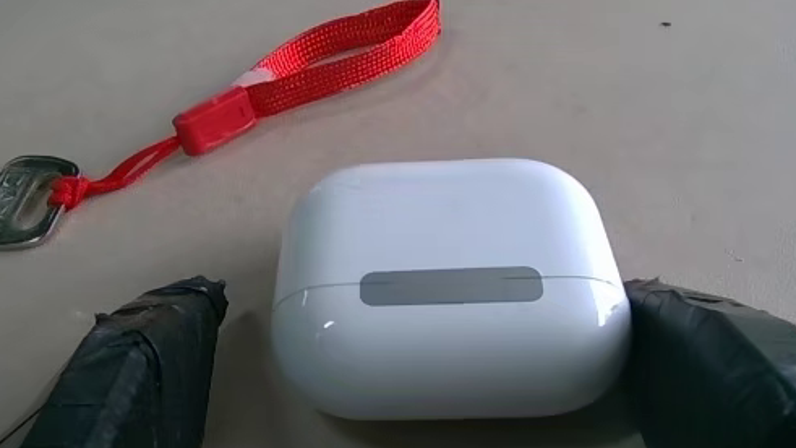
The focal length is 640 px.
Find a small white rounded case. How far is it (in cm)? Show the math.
Location: (449, 283)
Edges: (277, 292), (622, 286)
Size in pixels = √((622 - 277)² + (292 - 286)²) = 345 px
True size ≈ 4.8 cm
Depth = focal length × true size / size in pixels = 640 × 4.8 / 345 = 8.9 cm
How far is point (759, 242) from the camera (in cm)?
11.5
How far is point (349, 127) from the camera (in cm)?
14.4
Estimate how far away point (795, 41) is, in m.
0.157
